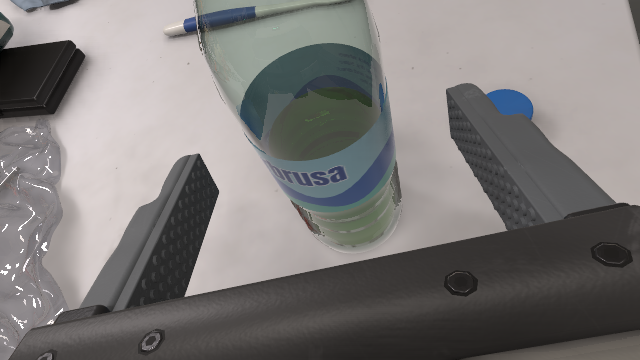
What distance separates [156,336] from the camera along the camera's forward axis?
6.5cm

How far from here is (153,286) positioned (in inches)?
4.15

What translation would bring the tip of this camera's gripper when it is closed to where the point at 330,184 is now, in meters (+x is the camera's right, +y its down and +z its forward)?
(0.003, 0.016, -0.002)

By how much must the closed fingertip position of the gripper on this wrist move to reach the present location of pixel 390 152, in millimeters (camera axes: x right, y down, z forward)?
(28, 3, 10)

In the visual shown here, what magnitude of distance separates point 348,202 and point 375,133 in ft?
0.119

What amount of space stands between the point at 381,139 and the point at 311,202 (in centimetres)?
4.0

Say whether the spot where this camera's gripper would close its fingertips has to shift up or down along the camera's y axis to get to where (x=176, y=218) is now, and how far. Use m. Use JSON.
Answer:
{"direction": "down", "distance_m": 0.026}

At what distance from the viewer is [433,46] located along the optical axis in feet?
0.945

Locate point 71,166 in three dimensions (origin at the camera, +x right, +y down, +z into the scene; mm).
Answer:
(-201, -11, 318)

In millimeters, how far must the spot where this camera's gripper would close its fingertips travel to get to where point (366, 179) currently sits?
22

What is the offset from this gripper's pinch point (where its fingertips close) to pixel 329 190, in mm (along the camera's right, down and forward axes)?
(2, 18, 1)

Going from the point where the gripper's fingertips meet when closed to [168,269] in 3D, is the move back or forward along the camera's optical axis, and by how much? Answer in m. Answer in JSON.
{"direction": "back", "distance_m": 0.038}

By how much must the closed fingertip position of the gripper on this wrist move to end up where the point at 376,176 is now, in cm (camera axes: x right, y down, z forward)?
(2.2, 1.3, 0.8)

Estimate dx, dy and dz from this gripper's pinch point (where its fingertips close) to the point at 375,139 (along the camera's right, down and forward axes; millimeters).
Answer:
(19, -1, -10)

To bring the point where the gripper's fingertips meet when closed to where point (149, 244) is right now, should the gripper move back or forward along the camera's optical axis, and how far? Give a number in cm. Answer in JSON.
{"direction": "back", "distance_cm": 4.1}

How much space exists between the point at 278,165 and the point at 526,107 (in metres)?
0.163

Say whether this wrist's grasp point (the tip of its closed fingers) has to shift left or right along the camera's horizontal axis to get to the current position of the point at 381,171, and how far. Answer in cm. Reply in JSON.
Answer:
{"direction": "right", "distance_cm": 2.4}

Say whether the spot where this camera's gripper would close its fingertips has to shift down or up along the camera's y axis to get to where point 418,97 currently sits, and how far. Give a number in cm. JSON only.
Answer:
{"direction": "up", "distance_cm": 4.2}

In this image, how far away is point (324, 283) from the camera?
6.5 centimetres

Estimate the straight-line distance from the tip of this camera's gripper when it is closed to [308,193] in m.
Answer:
0.021
